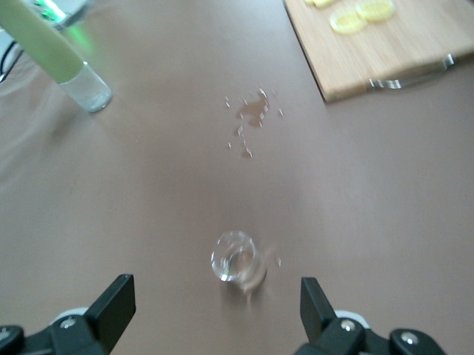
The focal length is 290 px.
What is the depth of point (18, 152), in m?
0.626
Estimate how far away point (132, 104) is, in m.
0.586
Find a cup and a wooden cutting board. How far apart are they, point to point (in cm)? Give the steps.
Cup: pixel (238, 264), depth ~ 33.6 cm
Wooden cutting board: pixel (409, 44), depth ~ 41.6 cm
Gap in the image plane ~ 38.9 cm
Depth gap = 41.6 - 33.6 = 8.0 cm
Distance = sqrt(gap in the image plane**2 + depth gap**2) = sqrt(38.9**2 + 8.0**2) = 39.7 cm
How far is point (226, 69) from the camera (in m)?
0.549
